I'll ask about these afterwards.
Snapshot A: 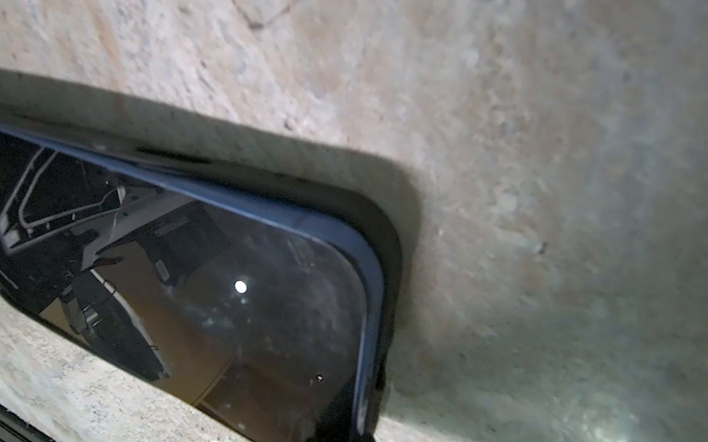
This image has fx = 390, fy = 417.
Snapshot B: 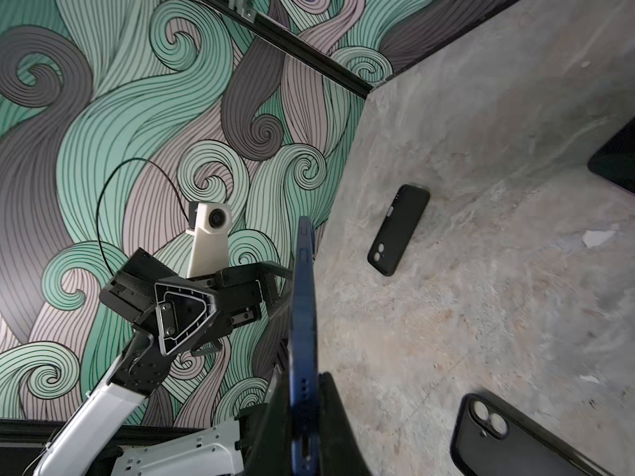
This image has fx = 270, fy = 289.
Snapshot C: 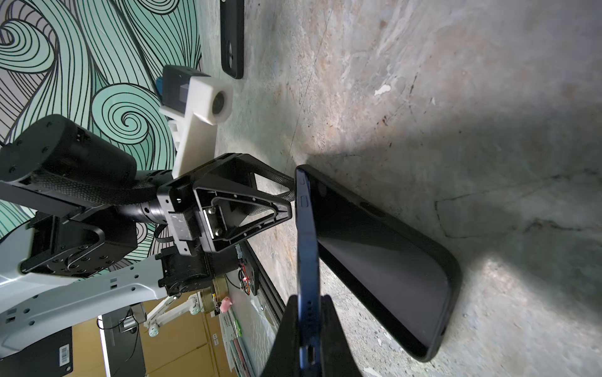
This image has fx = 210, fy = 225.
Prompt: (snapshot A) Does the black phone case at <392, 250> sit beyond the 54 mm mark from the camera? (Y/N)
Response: Y

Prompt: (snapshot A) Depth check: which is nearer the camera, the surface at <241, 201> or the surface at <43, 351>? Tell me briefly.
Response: Should be the surface at <241, 201>.

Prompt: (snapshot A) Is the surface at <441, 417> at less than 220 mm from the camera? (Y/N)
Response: Y

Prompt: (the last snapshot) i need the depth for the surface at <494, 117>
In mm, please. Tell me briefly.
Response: The depth is 86 mm.

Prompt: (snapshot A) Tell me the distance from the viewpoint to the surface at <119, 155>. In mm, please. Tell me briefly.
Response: 84 mm.

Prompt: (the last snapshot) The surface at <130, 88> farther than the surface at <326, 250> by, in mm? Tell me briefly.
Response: The surface at <130, 88> is farther by 347 mm.

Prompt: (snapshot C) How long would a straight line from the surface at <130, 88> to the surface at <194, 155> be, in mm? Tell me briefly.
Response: Somewhere around 514 mm.

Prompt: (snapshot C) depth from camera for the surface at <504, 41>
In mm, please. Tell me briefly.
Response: Estimated at 80 mm.

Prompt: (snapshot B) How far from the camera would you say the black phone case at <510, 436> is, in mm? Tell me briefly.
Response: Looks like 264 mm.

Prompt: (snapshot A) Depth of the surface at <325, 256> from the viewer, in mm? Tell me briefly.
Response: Maybe 77 mm.

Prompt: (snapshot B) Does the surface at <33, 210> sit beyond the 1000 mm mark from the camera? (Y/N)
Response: N

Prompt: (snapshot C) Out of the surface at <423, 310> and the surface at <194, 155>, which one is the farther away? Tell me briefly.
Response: I'd go with the surface at <194, 155>.

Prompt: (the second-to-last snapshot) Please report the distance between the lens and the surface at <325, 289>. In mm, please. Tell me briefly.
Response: It's 660 mm away.

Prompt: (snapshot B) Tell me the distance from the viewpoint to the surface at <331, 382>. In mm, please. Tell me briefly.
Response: Approximately 88 mm.

